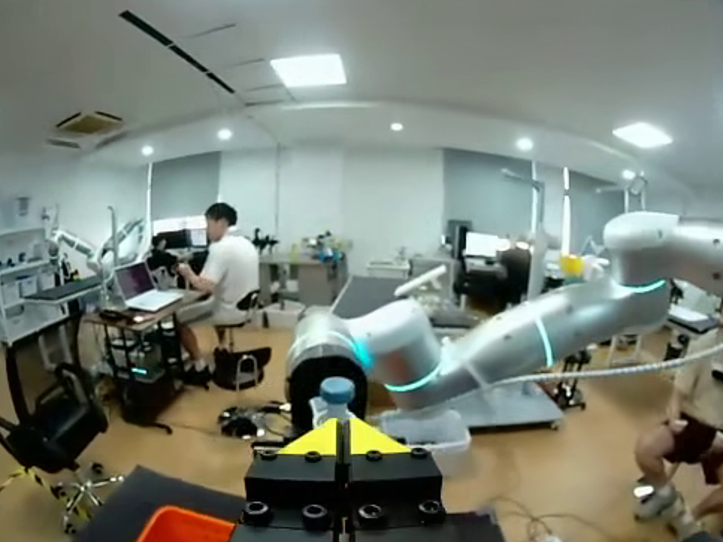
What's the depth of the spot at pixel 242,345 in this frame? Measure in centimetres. approximately 294.4 centimetres
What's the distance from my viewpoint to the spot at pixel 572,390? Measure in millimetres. approximately 1866 millimetres
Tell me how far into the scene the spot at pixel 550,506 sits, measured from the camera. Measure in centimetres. approximately 102.3 centimetres
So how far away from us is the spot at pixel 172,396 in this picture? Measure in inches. approximately 74.5 inches
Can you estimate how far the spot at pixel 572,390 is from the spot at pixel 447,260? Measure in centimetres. approximately 301.9 centimetres
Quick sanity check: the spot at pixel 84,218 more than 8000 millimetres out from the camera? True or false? false
